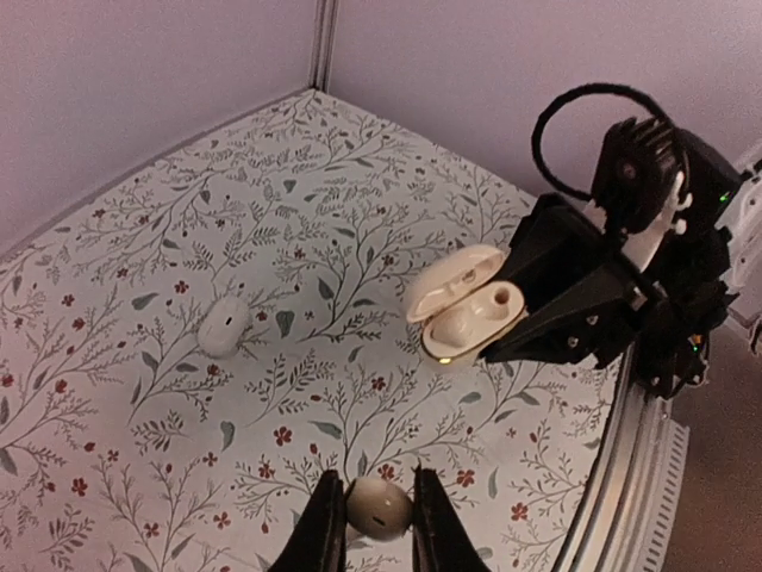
With one ping from a sonar on the camera, would it pick up the echo off the hinged lid before the one off the white oval earbud located at 379,509?
no
Reading the picture as a north-up map, is the hinged lid further south than the white oval earbud located at 379,509?
no
